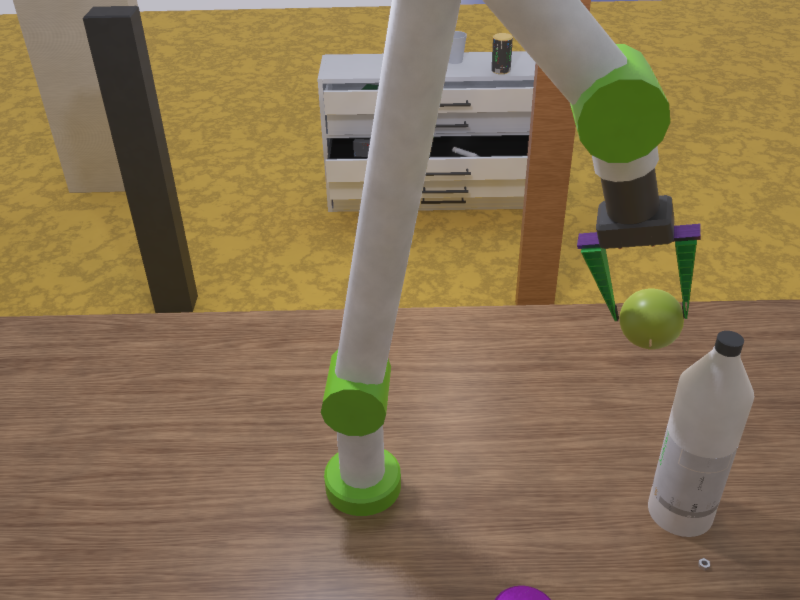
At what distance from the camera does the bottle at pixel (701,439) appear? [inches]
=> 39 inches
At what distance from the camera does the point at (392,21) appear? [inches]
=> 30 inches
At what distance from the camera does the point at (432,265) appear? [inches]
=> 109 inches
